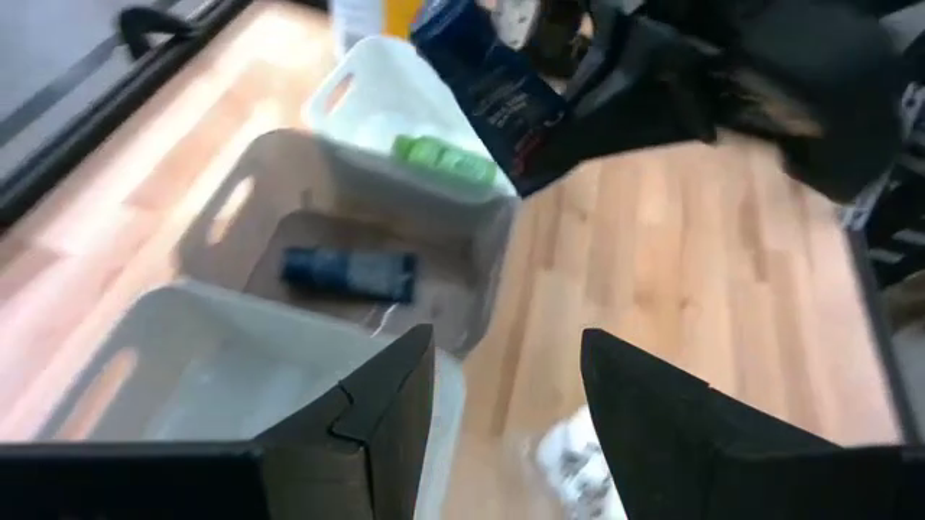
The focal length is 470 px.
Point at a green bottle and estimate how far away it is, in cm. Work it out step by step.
Pixel: (428, 152)
Endpoints: (396, 140), (494, 179)
Size in the image = √((494 − 396)² + (179 − 140)²) = 105 px
True size ≈ 9.9 cm
Depth = focal length × true size ÷ size in the image = 470 × 9.9 ÷ 105 = 44.3 cm
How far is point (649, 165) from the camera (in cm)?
51.2
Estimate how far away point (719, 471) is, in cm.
5.8
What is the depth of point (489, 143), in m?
0.21
